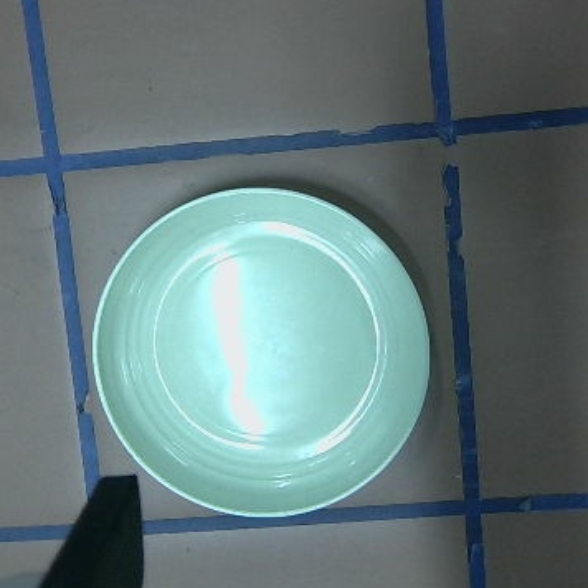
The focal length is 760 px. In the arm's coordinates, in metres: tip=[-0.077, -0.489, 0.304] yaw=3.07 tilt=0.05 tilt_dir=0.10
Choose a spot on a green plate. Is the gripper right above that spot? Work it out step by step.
Green plate: at (263, 352)
Where the gripper would land: (354, 250)
Gap right in the image ≈ -0.058 m
Gap up in the image ≈ -0.065 m
Image right, in the arm's axes = (cos(yaw), sin(yaw)) = (cos(3.07), sin(3.07)) = (-0.997, 0.072)
Image up, in the arm's axes = (-sin(yaw), cos(yaw)) = (-0.072, -0.997)
Move = gap right × image right + gap up × image up = -0.058 × (-0.997, 0.072) + (-0.065) × (-0.072, -0.997) = (0.063, 0.061) m
New position = tip + move = (-0.077, -0.489) + (0.063, 0.061) = (-0.014, -0.428) m
Length of the move = √(0.063² + 0.061²) = 0.088 m
Lined up (within 0.02 m)? 0.088 ≥ 0.02, so no
